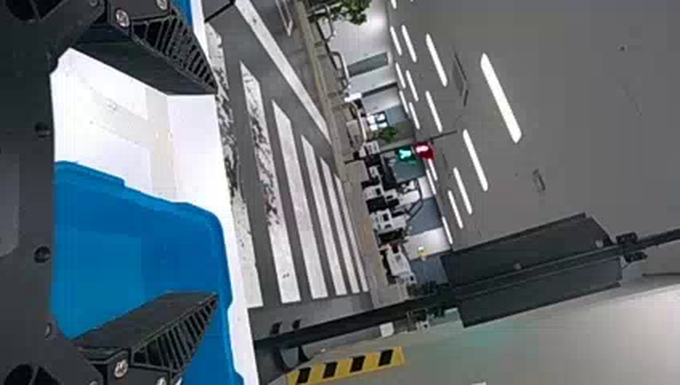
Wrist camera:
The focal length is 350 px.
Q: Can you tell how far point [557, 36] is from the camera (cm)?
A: 297.0 cm
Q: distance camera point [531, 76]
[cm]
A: 360.6 cm
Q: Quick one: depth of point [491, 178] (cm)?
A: 599.9 cm
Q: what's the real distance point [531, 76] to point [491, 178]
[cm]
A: 265.4 cm
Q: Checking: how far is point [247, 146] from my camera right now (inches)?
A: 113.2 in
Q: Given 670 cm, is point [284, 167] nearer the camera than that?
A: yes
